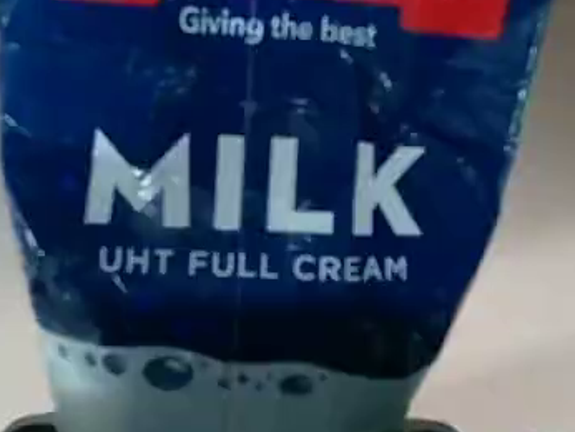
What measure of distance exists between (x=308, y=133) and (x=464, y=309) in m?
0.344

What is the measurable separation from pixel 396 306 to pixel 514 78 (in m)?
0.032

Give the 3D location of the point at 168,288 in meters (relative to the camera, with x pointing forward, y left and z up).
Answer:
(0.080, 0.015, -0.009)

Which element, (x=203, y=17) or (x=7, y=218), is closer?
(x=203, y=17)

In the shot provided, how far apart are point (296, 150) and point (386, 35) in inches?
0.66

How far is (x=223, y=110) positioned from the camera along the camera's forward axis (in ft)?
0.243

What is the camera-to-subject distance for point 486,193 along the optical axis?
0.264 ft

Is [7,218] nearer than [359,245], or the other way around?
[359,245]

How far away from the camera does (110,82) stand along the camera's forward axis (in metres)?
0.072

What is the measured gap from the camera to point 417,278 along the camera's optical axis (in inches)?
3.28

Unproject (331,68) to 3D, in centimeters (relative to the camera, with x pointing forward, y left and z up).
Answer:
(7.3, -0.5, 1.7)

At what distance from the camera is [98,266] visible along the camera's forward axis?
0.079 metres

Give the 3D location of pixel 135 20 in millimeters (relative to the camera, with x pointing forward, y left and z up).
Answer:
(70, 17, 22)

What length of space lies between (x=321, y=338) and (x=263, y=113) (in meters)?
0.030

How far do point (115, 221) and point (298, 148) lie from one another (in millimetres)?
24

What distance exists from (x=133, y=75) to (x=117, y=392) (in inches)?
1.66

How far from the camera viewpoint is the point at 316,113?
7.5 centimetres

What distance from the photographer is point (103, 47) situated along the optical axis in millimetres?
71

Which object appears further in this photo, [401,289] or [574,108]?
[574,108]

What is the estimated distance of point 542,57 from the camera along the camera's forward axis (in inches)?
12.17

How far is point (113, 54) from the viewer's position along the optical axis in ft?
0.233
